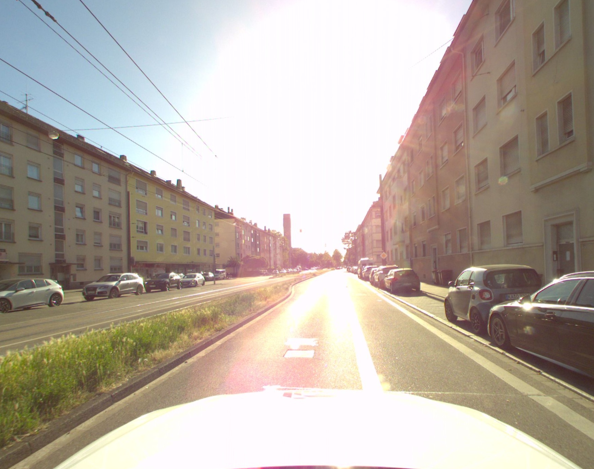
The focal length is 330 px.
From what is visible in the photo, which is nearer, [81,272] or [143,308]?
[143,308]

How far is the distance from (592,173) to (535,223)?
3.17 meters

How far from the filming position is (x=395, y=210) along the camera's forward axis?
3975 centimetres

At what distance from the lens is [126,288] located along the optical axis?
74.4 feet

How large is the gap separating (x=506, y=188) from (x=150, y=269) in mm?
47050

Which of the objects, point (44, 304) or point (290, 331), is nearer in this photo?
point (290, 331)

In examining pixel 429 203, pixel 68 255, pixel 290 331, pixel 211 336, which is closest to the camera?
pixel 211 336

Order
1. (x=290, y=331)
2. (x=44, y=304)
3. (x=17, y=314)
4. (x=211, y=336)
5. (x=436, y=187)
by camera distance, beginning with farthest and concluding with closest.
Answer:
(x=436, y=187), (x=44, y=304), (x=17, y=314), (x=290, y=331), (x=211, y=336)

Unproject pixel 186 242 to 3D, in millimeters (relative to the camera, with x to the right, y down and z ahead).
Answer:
(-20002, 1592, 61276)

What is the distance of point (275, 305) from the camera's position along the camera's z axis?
1313 cm

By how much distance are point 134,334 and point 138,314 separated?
24.8 feet

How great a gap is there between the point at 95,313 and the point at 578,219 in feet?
57.8

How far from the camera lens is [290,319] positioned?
972 centimetres

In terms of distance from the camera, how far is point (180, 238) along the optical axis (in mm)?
58946

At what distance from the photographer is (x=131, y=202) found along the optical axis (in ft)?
151

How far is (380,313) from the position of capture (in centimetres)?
1094

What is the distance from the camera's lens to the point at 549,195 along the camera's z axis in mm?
11749

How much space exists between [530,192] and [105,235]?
138ft

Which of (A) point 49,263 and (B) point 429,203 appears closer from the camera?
(B) point 429,203

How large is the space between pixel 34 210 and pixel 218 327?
105 feet

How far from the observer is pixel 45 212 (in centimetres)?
3245

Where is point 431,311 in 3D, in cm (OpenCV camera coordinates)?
(463, 263, 1118)

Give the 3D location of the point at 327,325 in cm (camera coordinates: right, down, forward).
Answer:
(82, 240, 864)
